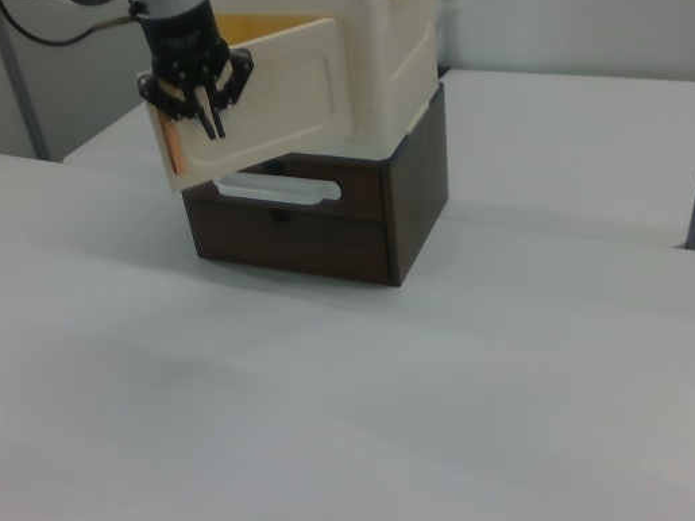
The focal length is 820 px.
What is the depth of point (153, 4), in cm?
79.3
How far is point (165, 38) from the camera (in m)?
0.828
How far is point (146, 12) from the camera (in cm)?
80.2
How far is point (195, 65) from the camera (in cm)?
88.1
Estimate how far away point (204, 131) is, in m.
0.943
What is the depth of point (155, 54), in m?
0.853
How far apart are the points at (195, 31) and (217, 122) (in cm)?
13.3
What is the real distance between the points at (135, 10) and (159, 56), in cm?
6.4
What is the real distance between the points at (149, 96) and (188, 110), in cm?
4.9
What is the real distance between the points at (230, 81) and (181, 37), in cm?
11.1
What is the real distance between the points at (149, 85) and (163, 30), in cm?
8.9
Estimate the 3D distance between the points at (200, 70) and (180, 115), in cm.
6.0
